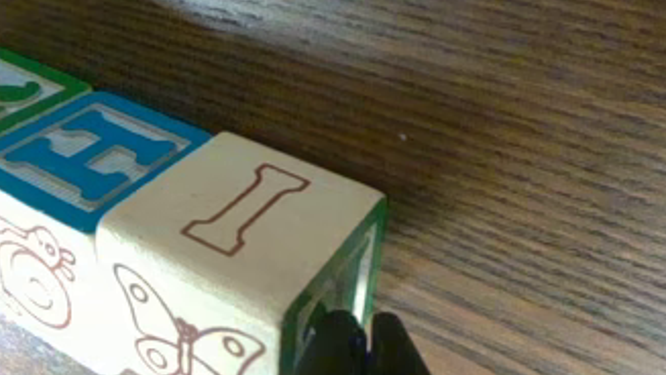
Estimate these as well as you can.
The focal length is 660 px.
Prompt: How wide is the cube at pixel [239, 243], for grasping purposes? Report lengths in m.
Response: 0.041 meters.

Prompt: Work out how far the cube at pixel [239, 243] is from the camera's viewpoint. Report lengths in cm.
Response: 8.8 centimeters.

